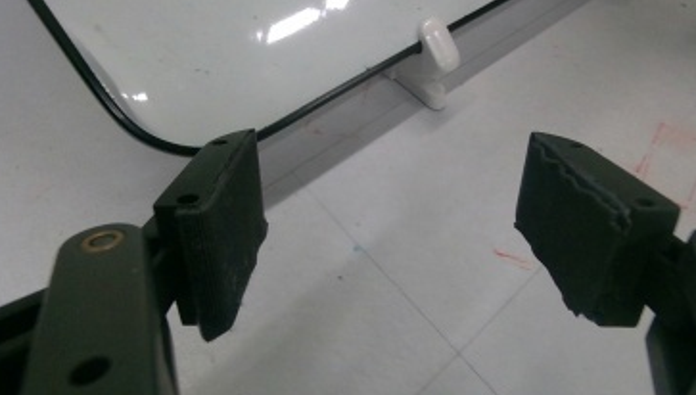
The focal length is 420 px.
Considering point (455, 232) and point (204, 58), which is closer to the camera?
point (204, 58)

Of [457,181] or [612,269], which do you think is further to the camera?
[457,181]

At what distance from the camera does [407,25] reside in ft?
0.541

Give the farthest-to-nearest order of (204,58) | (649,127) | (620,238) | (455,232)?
(649,127), (455,232), (204,58), (620,238)

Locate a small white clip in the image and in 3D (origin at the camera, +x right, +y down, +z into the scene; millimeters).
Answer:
(436, 46), at (36, -60, 165)

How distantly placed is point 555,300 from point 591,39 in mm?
158

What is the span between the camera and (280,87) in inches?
5.67

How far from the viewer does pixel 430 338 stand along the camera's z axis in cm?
13.6

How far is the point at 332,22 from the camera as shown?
151 millimetres

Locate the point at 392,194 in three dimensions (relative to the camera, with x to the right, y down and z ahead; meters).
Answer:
(0.018, -0.001, 0.166)

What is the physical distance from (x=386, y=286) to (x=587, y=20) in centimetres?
20.1

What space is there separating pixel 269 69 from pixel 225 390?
10.3 cm

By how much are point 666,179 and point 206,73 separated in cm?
19.0

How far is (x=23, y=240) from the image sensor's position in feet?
0.497

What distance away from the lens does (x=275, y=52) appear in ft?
0.468

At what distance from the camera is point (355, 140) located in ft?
0.590

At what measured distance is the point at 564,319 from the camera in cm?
14.0

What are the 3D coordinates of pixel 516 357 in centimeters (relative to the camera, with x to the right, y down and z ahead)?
(5.5, 5.2, 13.3)
